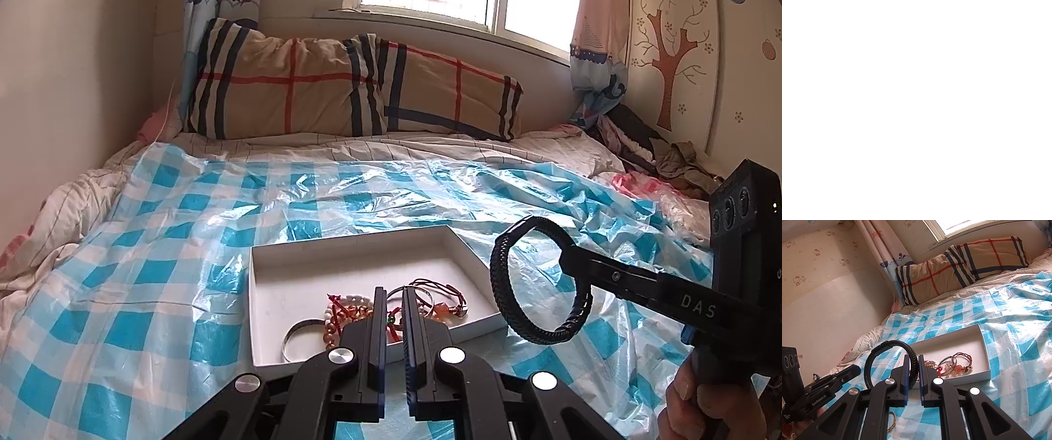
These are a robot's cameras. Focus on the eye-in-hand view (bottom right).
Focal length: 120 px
pixel 832,268 depth from viewpoint (mm) = 779
pixel 852,284 range from camera (mm) = 946
depth of pixel 826,345 (mm) = 679
